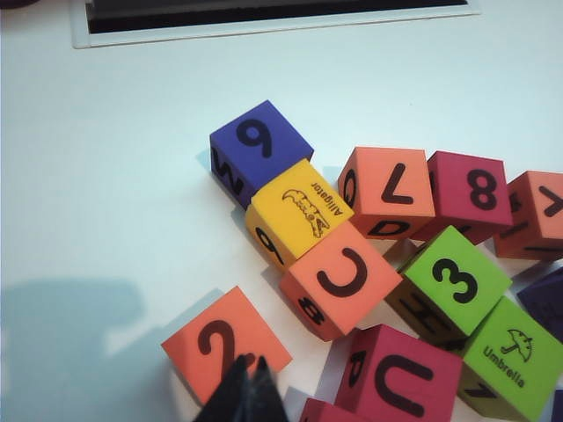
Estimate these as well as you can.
> Exercise: find the lateral displacement from the fingertips to the lime-green block at (452, 272). Measure in m. Roughly is fine.
0.11 m to the right
> The orange foam cube at (230, 330) sits on which side of the fingers, left or right?
left
> From the tips of the fingers, how far is it to the purple block at (259, 145)? Measure in m. Roughly is fine.
0.19 m
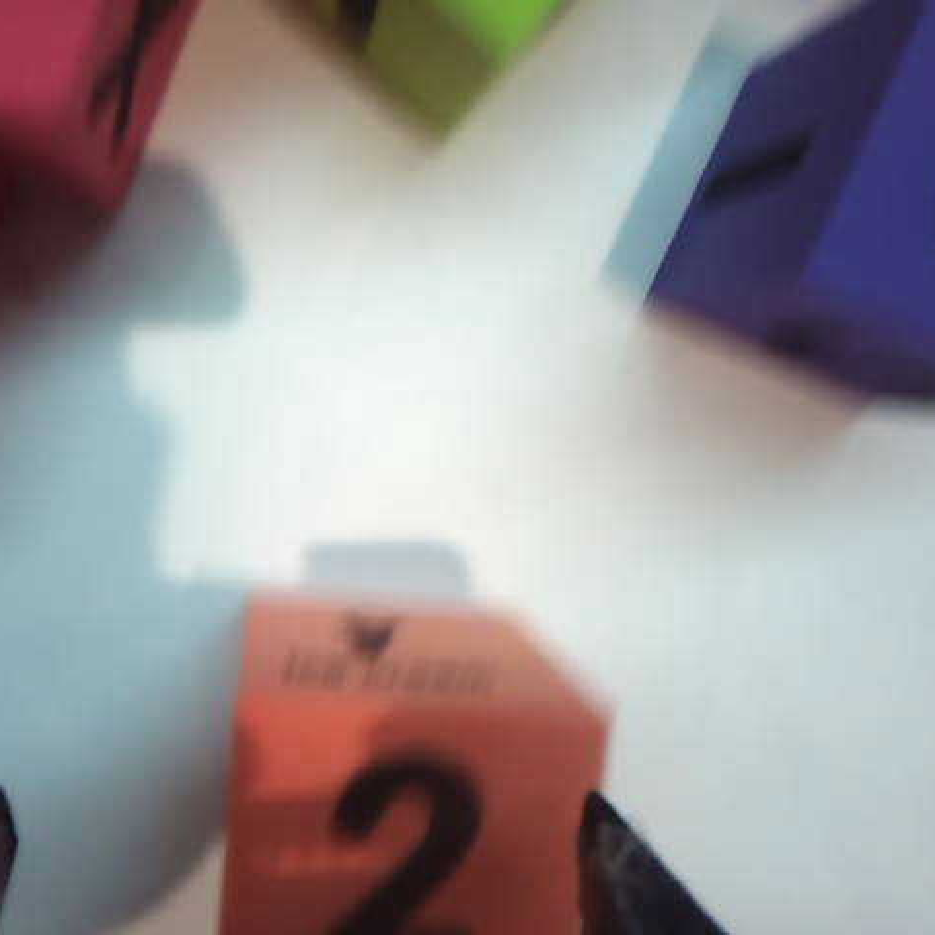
> Exercise: find the lateral displacement from the fingertips to the purple block at (832, 238). Measure in m. Roughly is fine.
0.07 m to the right
> The lime-green block at (437, 49) sits on which side of the fingers, left or right?
right
